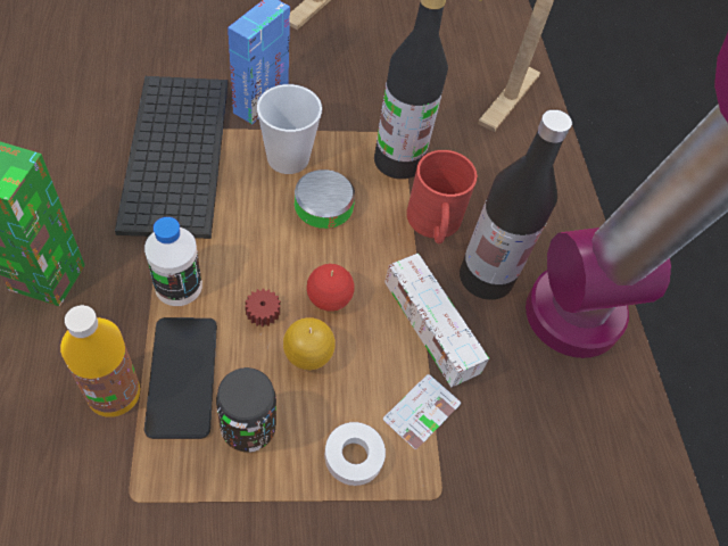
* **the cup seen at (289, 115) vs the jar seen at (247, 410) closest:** the jar
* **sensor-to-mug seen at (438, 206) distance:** 0.995 meters
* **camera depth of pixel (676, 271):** 2.258 meters
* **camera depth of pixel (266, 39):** 1.041 meters
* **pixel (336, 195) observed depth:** 1.034 meters
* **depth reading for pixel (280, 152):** 1.045 meters
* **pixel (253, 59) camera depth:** 1.039 meters
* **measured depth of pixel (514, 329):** 0.991 meters
